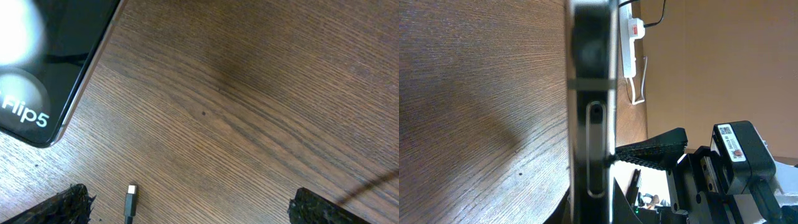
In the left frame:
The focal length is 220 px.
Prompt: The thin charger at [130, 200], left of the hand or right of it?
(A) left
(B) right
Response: (A) left

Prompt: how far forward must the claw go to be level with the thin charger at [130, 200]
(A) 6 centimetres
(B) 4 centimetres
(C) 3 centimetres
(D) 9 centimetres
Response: (A) 6 centimetres

